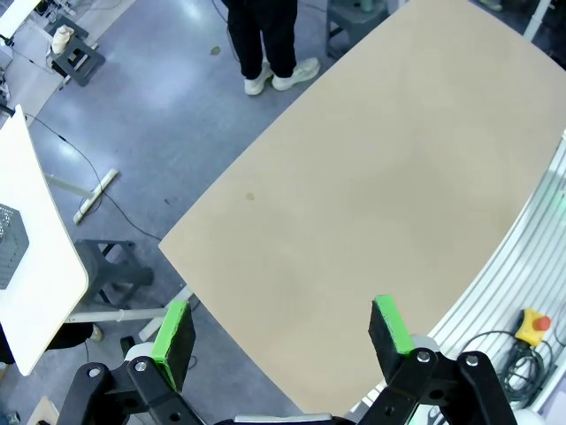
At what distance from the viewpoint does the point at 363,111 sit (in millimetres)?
732

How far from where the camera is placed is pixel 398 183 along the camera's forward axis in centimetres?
67.6

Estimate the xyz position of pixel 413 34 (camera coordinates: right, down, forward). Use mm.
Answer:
(371, -517, 750)

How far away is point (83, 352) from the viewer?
177.4cm

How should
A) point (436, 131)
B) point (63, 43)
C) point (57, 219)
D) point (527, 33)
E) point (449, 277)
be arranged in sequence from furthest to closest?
point (63, 43) → point (527, 33) → point (57, 219) → point (436, 131) → point (449, 277)

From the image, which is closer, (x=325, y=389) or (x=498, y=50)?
(x=325, y=389)

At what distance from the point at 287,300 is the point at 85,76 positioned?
9.407 ft

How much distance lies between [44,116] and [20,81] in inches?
37.79

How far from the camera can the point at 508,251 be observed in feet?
2.31

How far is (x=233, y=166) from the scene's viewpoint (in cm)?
77.6

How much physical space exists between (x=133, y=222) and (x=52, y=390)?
1.56 meters

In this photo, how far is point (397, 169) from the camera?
683 mm

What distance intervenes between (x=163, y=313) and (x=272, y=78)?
1518 millimetres

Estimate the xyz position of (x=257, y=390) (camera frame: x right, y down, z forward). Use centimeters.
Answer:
(-12.1, 87.1, 146.0)

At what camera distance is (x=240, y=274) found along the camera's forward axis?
2.337ft

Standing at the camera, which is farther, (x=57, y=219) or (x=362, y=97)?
(x=57, y=219)

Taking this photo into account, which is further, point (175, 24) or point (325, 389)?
point (175, 24)

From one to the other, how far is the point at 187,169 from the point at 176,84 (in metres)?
0.70

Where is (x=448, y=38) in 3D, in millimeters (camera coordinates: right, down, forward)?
(474, -510, 723)

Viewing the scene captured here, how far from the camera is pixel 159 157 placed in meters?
1.93

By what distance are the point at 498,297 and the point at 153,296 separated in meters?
1.70

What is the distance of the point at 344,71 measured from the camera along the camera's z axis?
0.77m

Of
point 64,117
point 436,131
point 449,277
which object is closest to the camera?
point 449,277
